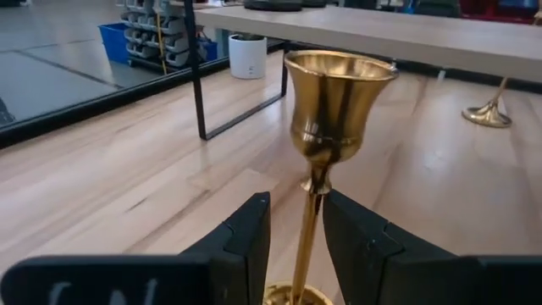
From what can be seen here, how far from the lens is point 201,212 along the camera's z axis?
0.246 m

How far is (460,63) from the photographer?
17.1 cm

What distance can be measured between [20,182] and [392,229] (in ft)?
1.122

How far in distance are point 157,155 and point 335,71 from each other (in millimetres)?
279

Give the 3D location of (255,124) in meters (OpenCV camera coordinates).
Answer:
(-0.025, -0.043, 0.391)

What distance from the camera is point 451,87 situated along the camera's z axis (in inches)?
22.41

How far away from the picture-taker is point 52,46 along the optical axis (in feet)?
12.001

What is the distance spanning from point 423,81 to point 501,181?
357 millimetres

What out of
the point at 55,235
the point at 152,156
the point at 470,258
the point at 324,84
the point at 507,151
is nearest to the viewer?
the point at 470,258

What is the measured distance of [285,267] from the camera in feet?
0.663

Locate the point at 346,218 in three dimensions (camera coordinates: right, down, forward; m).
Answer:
(0.021, 0.018, 0.080)

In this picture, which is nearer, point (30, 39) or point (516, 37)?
point (516, 37)

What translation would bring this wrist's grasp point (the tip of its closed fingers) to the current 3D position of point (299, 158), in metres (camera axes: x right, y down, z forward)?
(0.021, -0.015, 0.214)

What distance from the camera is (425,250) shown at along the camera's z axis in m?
0.060

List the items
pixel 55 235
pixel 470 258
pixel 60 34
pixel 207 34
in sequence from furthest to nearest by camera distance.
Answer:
pixel 60 34, pixel 207 34, pixel 55 235, pixel 470 258

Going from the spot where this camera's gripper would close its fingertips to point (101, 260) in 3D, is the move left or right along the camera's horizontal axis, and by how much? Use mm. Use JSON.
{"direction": "left", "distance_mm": 32}

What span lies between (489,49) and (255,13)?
19.7cm

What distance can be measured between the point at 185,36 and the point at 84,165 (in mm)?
3032

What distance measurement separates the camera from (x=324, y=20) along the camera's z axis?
0.252 meters

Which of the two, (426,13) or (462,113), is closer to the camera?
(462,113)

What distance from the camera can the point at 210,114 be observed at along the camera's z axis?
41.4cm

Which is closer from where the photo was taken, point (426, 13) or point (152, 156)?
point (152, 156)

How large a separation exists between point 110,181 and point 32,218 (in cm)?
6.6

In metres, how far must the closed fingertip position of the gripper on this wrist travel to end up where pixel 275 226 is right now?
0.133

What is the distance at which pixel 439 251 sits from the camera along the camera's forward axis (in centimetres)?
6.1

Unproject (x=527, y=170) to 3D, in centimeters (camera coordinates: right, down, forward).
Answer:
(30.3, 1.8, 32.4)

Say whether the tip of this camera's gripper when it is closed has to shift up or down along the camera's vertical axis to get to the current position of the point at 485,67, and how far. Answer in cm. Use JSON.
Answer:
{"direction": "up", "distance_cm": 7.2}
